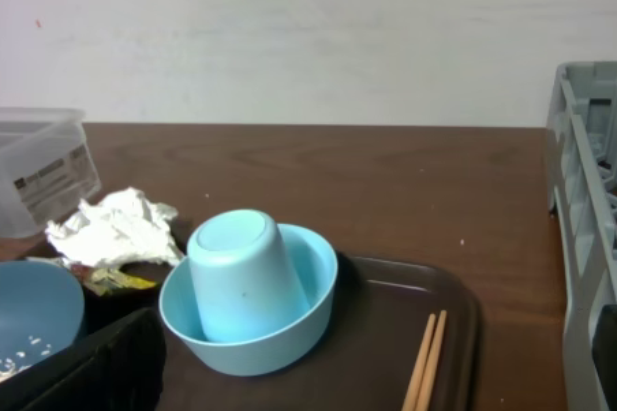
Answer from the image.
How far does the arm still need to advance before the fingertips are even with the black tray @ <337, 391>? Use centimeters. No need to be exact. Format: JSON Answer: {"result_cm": 12}
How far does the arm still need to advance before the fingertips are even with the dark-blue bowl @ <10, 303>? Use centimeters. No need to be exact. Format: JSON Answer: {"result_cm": 20}
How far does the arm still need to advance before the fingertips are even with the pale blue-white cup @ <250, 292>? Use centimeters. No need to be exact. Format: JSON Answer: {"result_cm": 14}
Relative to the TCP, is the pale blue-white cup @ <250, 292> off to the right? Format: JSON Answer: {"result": false}
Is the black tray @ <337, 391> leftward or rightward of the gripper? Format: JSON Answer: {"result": "left"}
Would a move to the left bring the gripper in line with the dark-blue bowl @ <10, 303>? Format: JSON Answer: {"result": true}
